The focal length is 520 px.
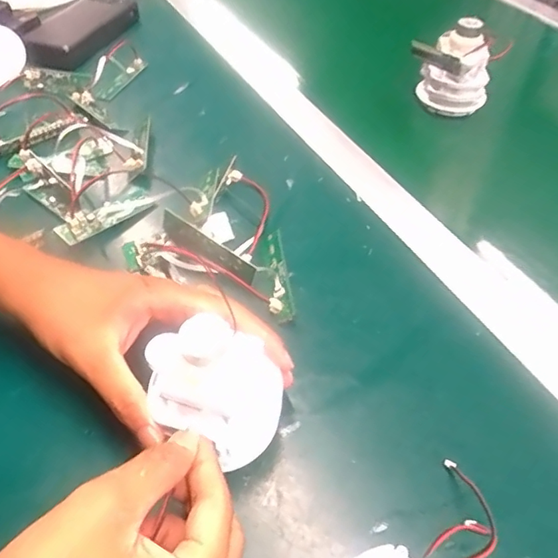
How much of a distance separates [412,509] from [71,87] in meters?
0.492

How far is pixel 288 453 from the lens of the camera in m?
0.294

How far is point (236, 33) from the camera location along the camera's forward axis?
3.474 ft

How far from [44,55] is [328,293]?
0.415m

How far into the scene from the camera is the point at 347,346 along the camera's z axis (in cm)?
33.7

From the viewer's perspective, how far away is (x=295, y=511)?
273mm

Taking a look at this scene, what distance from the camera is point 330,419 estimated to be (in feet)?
1.004

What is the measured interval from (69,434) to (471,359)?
0.248 m

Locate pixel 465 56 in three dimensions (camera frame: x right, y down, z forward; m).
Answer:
(0.163, -0.195, 0.455)

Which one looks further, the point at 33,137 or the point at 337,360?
the point at 33,137

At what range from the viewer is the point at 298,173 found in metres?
0.452

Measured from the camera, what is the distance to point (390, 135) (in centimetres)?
66.5

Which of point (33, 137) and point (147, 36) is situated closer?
point (33, 137)

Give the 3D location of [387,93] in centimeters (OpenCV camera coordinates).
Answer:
(13.1, -22.3, 62.5)

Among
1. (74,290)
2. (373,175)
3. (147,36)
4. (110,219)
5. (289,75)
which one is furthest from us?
(289,75)

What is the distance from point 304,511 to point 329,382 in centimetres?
7.8

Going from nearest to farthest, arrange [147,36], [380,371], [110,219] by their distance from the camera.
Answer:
[380,371] → [110,219] → [147,36]

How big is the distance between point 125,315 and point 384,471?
0.546 ft

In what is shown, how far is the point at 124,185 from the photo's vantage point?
1.466 feet

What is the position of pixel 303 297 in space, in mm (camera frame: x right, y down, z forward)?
(17, 13, 362)

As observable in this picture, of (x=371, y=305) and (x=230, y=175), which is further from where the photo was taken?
(x=230, y=175)

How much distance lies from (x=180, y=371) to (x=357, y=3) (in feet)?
2.524

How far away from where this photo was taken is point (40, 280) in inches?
11.62
